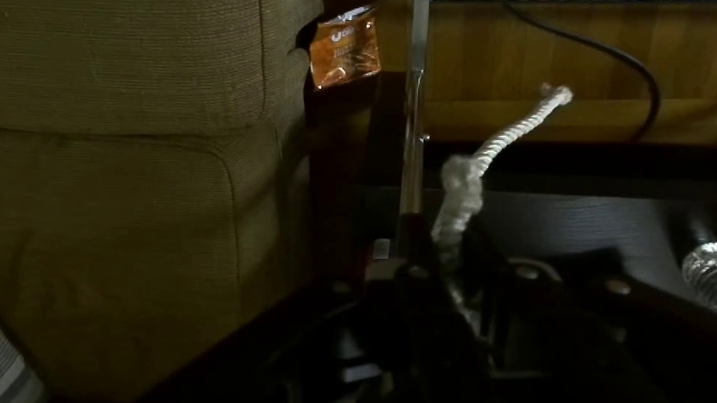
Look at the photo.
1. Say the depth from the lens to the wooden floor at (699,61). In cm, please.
96.1
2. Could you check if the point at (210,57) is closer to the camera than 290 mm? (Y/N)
N
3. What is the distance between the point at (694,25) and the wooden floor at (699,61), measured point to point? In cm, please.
6.7
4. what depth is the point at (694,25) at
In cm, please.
93.2
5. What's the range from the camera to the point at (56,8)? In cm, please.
52.7
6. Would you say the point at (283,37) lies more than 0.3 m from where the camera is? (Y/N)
Y
